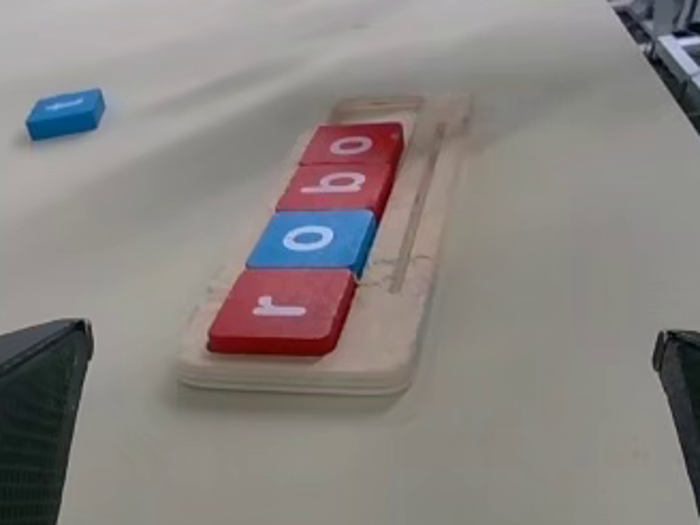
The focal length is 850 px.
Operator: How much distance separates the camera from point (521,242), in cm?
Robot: approximately 23.6 cm
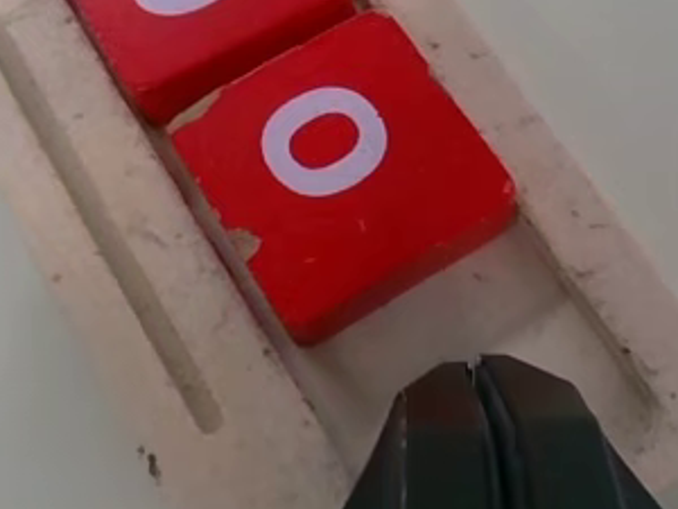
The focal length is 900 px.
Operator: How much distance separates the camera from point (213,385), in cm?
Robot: approximately 10.4 cm
